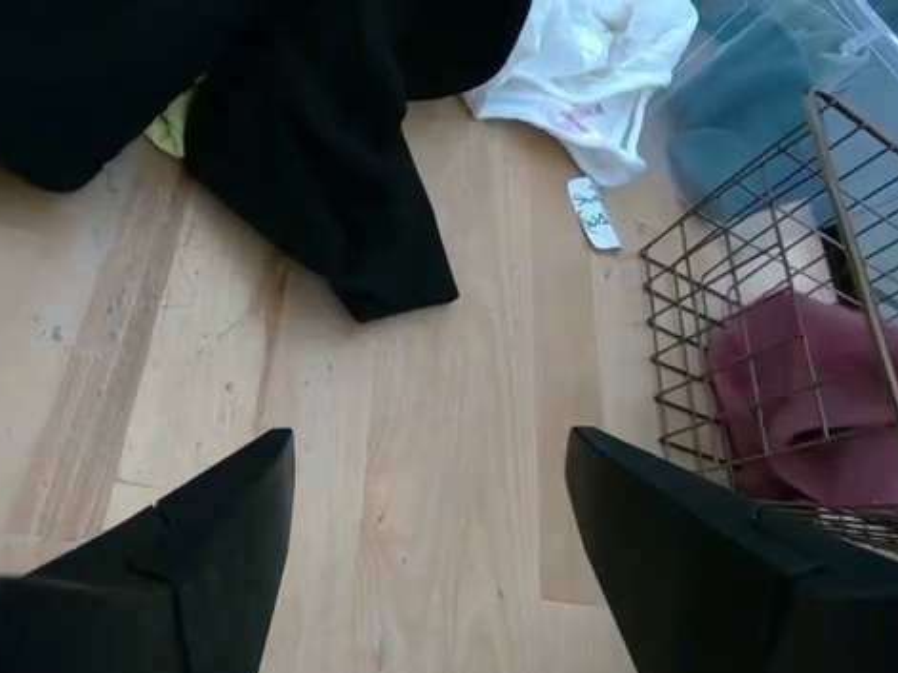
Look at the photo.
(1) Turning the picture 90 degrees anticlockwise into portrait, which half would hold the maroon cloth at column 830, row 372, the bottom or top?
Solution: top
(2) After turning this image 90 degrees to the right, is the black cloth at column 33, row 82 in the bottom or top half?
Solution: top
